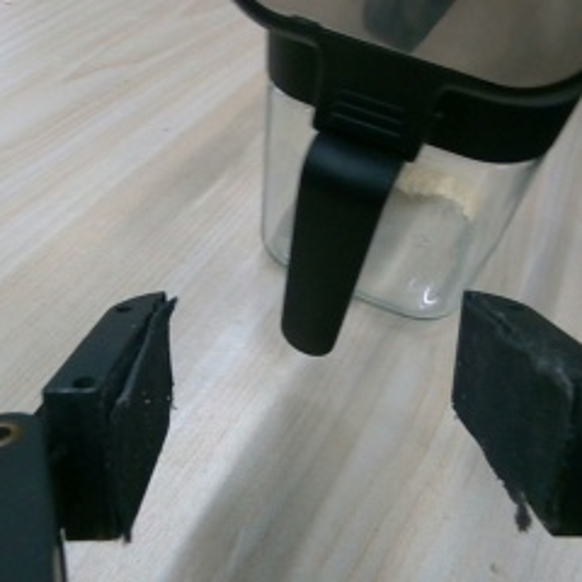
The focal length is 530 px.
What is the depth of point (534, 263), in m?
0.189
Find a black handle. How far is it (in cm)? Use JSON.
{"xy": [350, 170], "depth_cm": 10.5}
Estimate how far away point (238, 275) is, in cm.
17.9
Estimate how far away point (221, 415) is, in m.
0.148
